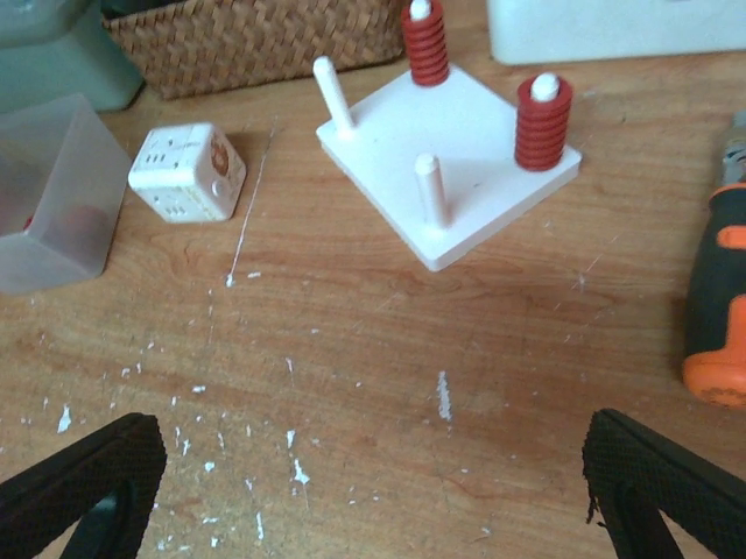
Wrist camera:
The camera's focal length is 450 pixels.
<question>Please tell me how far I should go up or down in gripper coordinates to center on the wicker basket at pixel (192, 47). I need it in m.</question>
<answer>Move 0.075 metres up.</answer>
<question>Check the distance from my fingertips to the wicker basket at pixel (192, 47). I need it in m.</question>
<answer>Distance is 0.409 metres.</answer>
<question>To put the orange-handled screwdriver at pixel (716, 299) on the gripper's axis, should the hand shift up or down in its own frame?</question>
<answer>It's down in the gripper's frame.</answer>
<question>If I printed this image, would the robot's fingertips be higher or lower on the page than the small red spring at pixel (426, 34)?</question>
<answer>The robot's fingertips are lower in the image.</answer>
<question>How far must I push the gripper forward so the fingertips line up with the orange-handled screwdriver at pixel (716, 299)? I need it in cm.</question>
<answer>I'd say 11.3 centimetres.</answer>
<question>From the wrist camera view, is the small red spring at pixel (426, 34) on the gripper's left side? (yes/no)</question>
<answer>no</answer>
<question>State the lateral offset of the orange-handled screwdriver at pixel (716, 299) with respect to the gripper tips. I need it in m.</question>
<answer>Looks like 0.158 metres right.</answer>
